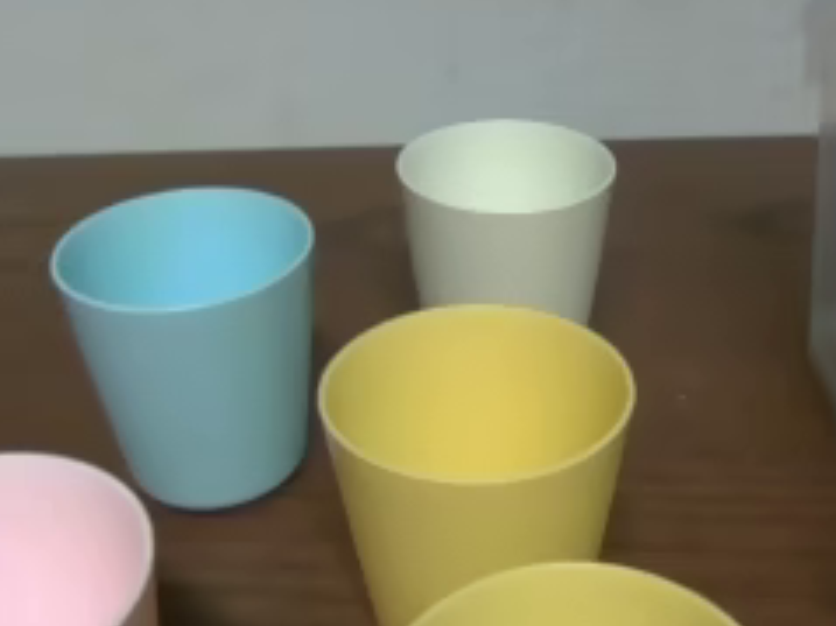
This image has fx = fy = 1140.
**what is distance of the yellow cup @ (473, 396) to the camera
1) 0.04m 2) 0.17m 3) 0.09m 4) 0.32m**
4) 0.32m

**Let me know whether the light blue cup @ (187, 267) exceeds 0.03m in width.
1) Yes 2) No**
1) Yes

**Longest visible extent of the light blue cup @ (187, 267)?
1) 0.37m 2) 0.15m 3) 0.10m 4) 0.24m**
3) 0.10m

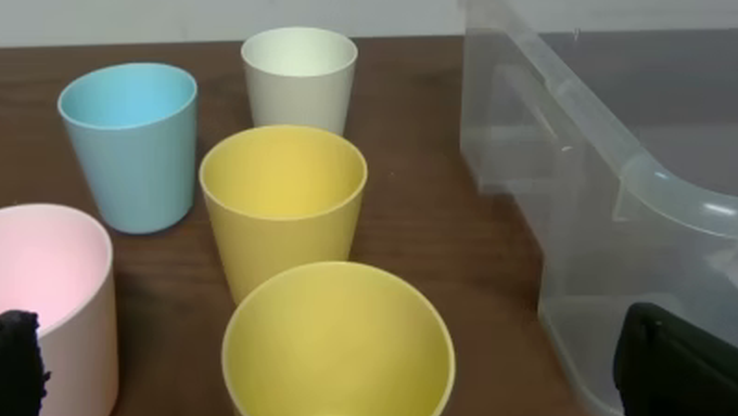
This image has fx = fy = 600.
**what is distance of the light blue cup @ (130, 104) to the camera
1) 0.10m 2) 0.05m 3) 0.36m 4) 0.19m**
3) 0.36m

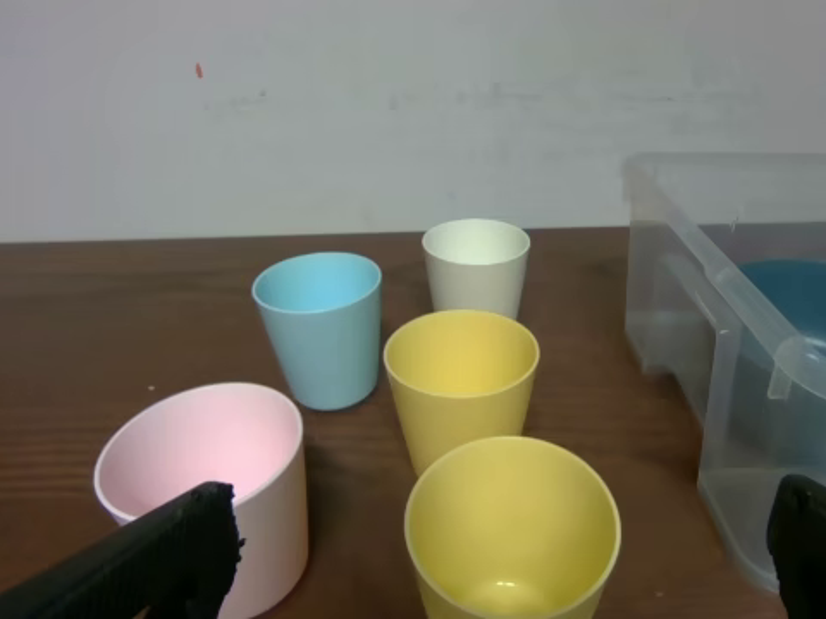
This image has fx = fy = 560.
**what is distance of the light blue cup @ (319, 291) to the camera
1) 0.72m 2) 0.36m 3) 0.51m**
2) 0.36m

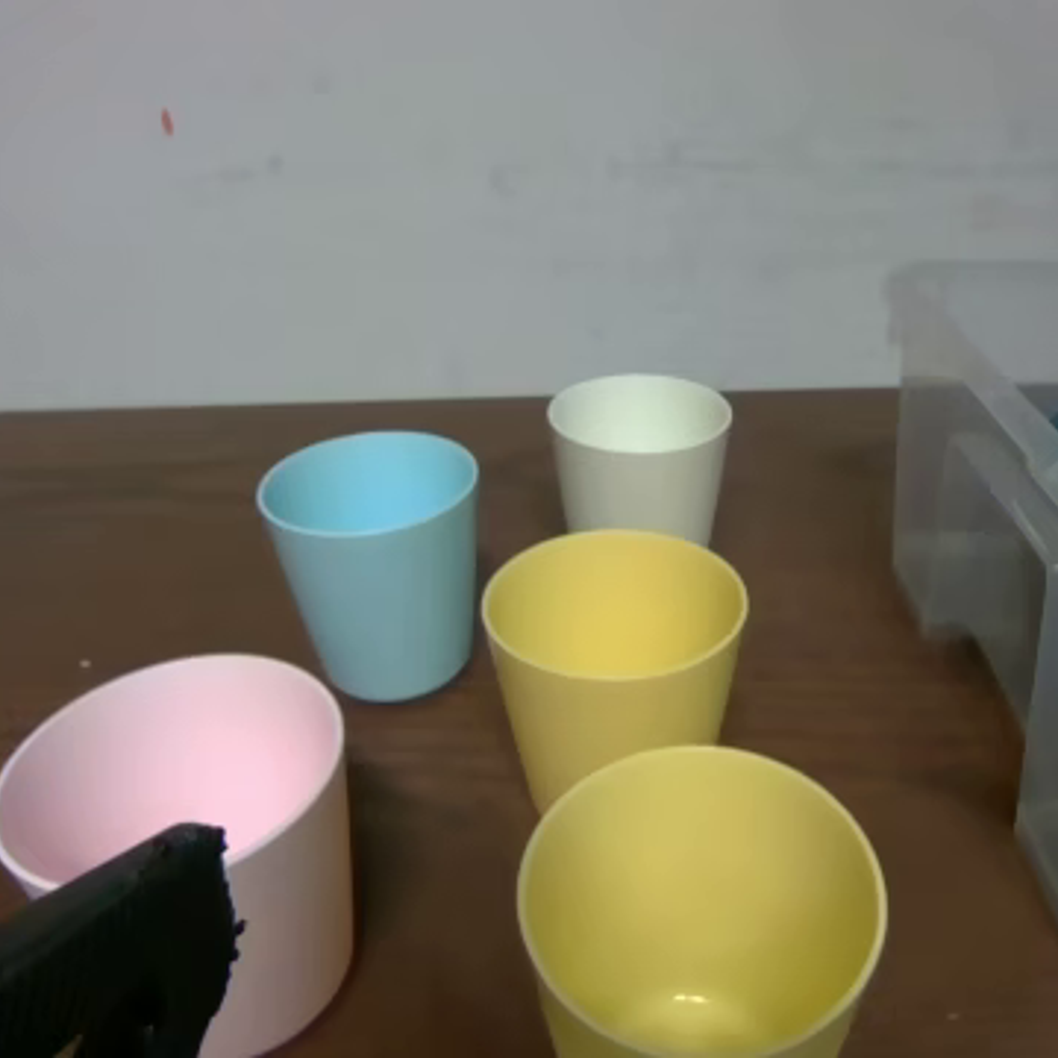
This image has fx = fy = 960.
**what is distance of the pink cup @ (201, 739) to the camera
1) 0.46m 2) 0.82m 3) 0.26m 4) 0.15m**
3) 0.26m

